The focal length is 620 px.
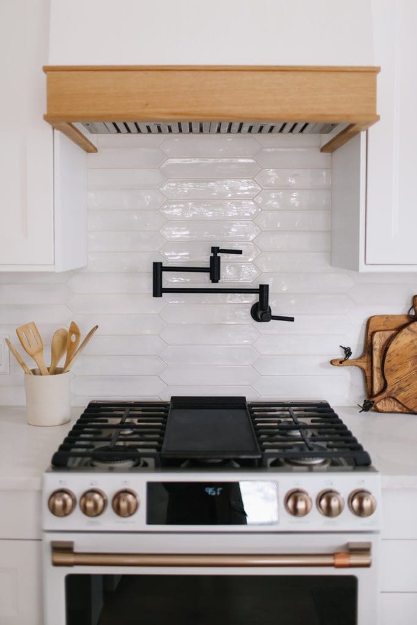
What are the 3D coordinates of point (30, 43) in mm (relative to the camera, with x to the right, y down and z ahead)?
(-497, -750, 1735)

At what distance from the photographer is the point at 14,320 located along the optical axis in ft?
7.12

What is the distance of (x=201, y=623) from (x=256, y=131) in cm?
145

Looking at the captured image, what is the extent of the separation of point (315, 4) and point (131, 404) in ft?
4.34

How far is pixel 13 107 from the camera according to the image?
1738mm

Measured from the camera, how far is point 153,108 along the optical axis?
164 cm

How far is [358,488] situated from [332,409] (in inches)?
20.3

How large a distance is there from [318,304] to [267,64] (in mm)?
857

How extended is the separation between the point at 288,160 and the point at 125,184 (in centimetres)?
57

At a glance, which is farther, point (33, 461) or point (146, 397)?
point (146, 397)

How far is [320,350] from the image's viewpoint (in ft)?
7.20

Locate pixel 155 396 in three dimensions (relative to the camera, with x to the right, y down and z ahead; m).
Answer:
(-0.19, 0.30, 2.20)

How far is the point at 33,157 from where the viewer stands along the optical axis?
5.72ft

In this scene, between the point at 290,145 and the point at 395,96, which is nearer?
the point at 395,96

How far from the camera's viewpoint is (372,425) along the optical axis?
79.0 inches

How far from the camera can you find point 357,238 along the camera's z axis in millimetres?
1812

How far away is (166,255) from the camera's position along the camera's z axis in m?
2.17

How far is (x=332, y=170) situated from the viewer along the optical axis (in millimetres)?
2137

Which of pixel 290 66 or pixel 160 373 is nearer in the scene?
pixel 290 66

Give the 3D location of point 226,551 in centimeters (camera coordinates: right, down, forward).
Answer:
(5, 59, 155)

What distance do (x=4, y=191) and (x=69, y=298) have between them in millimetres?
520
